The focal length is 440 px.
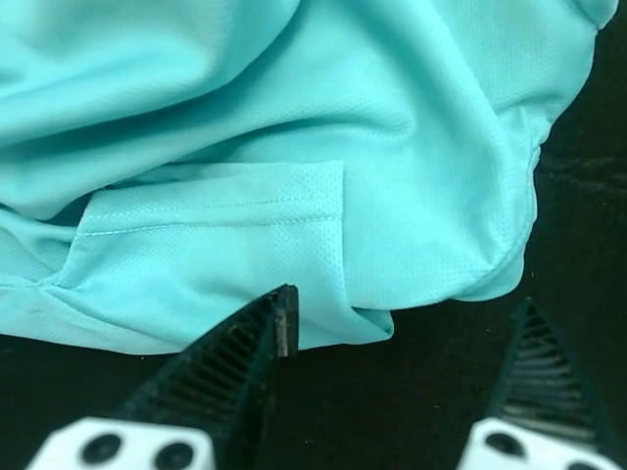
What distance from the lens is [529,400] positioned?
85 mm

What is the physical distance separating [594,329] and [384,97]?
0.481 feet

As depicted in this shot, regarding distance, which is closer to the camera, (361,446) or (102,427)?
(102,427)

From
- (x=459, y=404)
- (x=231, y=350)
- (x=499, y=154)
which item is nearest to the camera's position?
(x=231, y=350)

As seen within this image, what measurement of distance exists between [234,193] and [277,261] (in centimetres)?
2.9

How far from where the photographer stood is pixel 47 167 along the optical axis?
157 millimetres

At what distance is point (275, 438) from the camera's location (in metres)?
0.225

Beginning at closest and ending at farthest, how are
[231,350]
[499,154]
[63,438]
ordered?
[63,438], [231,350], [499,154]

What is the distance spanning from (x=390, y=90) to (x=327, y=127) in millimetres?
25

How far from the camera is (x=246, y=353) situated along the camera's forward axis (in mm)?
104

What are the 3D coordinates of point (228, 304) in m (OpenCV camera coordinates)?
(-0.029, 0.028, 0.164)

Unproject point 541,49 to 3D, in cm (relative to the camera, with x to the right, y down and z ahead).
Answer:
(7.5, -5.8, 14.4)

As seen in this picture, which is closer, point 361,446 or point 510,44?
point 510,44

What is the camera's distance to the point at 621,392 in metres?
0.211

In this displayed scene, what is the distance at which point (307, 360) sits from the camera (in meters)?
0.211

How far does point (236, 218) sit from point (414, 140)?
0.069 m

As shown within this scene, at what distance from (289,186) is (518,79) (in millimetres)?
84

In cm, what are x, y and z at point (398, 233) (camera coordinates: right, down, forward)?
(3.1, 0.2, 15.1)

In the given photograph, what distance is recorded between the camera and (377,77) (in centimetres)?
15.1

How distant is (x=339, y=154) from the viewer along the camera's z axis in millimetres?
156

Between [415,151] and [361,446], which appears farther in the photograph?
[361,446]

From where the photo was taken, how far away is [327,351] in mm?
210

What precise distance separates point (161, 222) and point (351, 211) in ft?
0.232
